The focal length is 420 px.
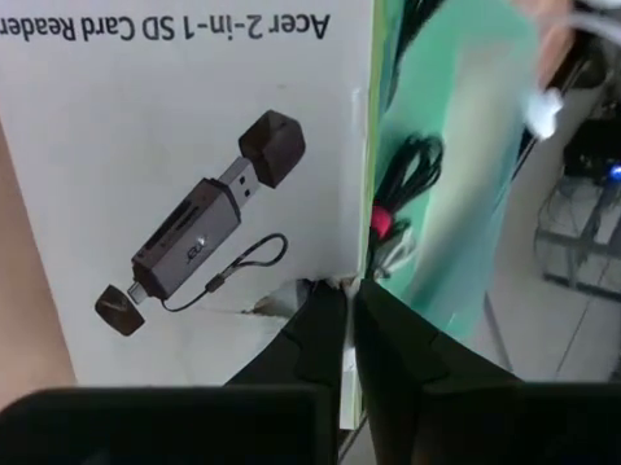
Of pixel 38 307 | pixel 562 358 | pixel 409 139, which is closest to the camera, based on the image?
pixel 38 307

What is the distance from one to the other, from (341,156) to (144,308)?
6.0 centimetres

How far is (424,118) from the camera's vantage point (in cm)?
35.8

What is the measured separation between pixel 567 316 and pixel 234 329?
475.9 centimetres

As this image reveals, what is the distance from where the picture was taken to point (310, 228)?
9.5 cm

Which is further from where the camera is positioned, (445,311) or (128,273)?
(445,311)

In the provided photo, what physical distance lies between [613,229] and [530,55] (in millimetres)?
3554

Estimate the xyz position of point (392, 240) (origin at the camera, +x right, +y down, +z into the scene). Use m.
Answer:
(0.064, 0.006, 0.333)

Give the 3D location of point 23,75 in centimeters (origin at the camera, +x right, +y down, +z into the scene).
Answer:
(-6.0, -3.3, 8.8)

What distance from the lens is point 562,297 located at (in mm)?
3822

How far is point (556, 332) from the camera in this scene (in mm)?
4032

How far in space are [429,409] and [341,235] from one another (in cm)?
4.6

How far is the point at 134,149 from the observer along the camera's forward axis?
0.297 ft

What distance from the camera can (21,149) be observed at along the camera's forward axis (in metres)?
0.094

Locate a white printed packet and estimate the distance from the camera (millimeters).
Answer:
[176,169], 91 millimeters

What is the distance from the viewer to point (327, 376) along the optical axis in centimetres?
6.1

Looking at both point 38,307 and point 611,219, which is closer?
point 38,307

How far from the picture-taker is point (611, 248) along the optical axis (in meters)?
2.974
